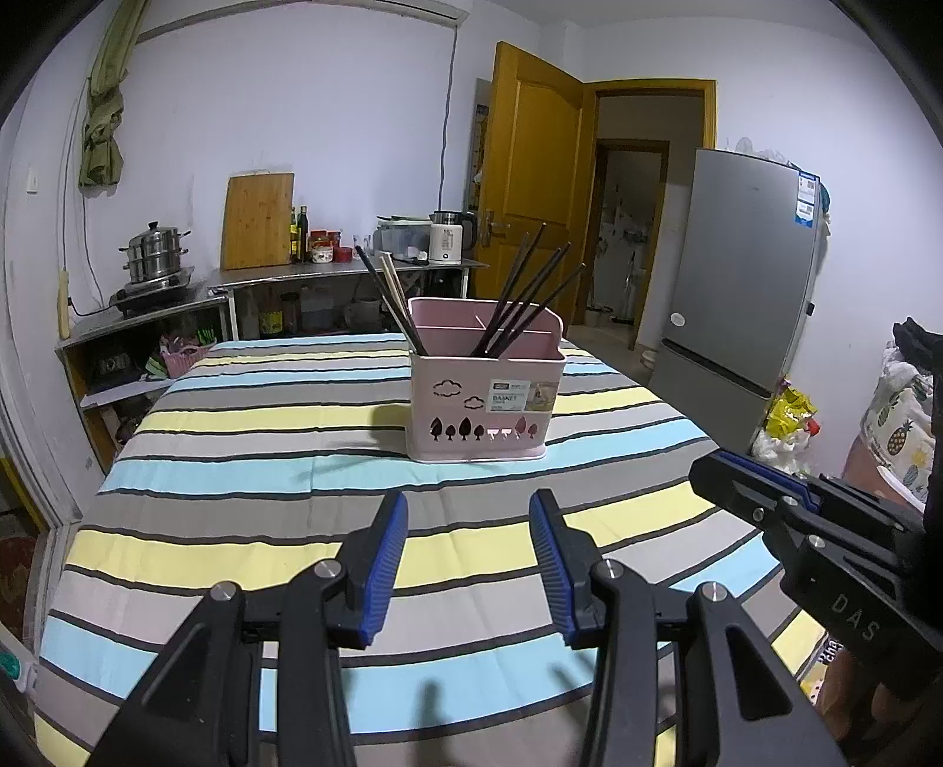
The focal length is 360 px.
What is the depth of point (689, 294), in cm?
106.9
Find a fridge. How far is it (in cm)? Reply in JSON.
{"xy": [741, 304], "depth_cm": 90.9}
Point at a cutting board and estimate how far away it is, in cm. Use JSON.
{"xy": [257, 219], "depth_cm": 123.8}
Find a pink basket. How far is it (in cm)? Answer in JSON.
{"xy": [476, 408], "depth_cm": 33.5}
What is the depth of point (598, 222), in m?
3.165
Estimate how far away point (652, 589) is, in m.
0.067
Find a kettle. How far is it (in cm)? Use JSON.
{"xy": [447, 235], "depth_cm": 140.7}
